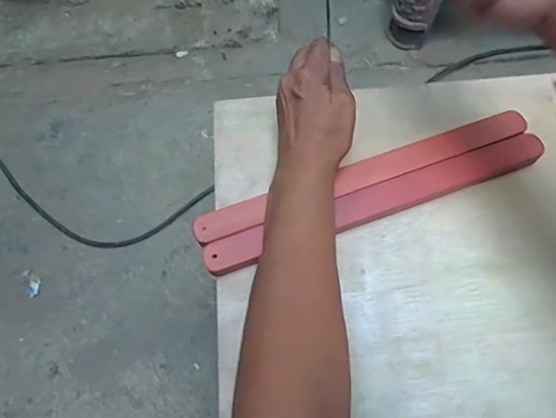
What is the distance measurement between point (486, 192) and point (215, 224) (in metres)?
0.234

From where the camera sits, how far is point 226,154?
41.0 cm

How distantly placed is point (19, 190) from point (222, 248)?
1.952 ft

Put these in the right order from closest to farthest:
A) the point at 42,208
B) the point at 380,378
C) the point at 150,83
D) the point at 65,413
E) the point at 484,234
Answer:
the point at 380,378
the point at 484,234
the point at 65,413
the point at 42,208
the point at 150,83

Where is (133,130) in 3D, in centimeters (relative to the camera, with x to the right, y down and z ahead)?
(-26.7, -14.5, 81.4)

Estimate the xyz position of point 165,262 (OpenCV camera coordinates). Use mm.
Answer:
(-181, 86, 711)

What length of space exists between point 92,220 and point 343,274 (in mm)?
535

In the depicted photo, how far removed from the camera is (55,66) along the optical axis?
0.875 meters

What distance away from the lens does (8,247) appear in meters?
0.734

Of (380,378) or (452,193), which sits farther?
(452,193)

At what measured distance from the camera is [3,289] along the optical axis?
0.702m

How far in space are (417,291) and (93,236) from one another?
0.569 meters

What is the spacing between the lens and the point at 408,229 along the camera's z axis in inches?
14.78

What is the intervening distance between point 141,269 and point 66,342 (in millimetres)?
150

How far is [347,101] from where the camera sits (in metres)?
0.350

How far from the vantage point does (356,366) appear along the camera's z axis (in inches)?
13.07

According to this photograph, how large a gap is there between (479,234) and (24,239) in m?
0.702

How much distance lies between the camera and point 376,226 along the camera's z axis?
0.379 m

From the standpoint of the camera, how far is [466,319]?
0.343 meters

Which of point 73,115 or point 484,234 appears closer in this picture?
point 484,234

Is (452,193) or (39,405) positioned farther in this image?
(39,405)

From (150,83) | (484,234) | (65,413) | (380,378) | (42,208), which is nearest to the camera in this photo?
(380,378)

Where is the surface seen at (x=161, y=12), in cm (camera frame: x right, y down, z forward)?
(-23.4, -39.4, 88.8)
